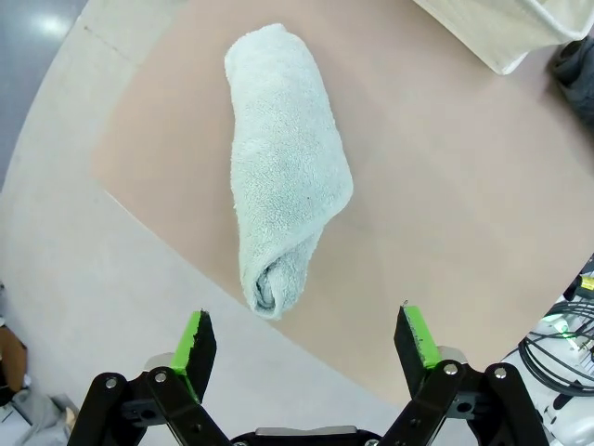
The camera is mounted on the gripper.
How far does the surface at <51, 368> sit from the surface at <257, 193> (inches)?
92.7
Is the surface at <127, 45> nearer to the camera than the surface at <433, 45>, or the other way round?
surface at <433, 45>
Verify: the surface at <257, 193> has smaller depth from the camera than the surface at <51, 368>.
Yes
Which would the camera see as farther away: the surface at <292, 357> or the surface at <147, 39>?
surface at <292, 357>
